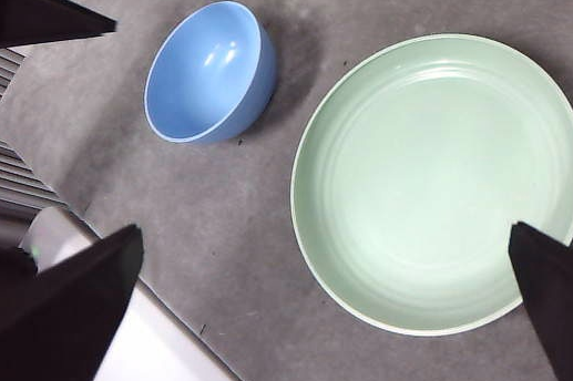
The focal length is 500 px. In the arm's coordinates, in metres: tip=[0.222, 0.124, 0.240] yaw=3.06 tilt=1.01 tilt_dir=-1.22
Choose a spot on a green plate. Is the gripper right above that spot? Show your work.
Green plate: pixel (446, 142)
Where the gripper would land: (536, 330)
Error right in the image ≈ -0.034 m
Error up in the image ≈ 0.123 m
Image right, in the arm's axes = (cos(yaw), sin(yaw)) = (cos(3.06), sin(3.06)) = (-0.997, 0.082)
Image up, in the arm's axes = (-sin(yaw), cos(yaw)) = (-0.082, -0.997)
Move = error right × image right + error up × image up = -0.034 × (-0.997, 0.082) + 0.123 × (-0.082, -0.997) = (0.024, -0.125) m
New position = tip + move = (0.222, 0.124) + (0.024, -0.125) = (0.246, -0.001) m
Length of the move = √(0.024² + (-0.125)²) = 0.127 m
Lined up (within 0.02 m)? 0.127 ≥ 0.02, so no
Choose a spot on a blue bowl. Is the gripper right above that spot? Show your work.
Blue bowl: pixel (212, 76)
Where the gripper would land: (536, 330)
Error right in the image ≈ -0.257 m
Error up in the image ≈ 0.243 m
Image right, in the arm's axes = (cos(yaw), sin(yaw)) = (cos(3.06), sin(3.06)) = (-0.997, 0.082)
Image up, in the arm's axes = (-sin(yaw), cos(yaw)) = (-0.082, -0.997)
Move = error right × image right + error up × image up = -0.257 × (-0.997, 0.082) + 0.243 × (-0.082, -0.997) = (0.236, -0.263) m
New position = tip + move = (0.222, 0.124) + (0.236, -0.263) = (0.458, -0.139) m
Length of the move = √(0.236² + (-0.263)²) = 0.353 m
Lined up (within 0.02 m)? 0.353 ≥ 0.02, so no
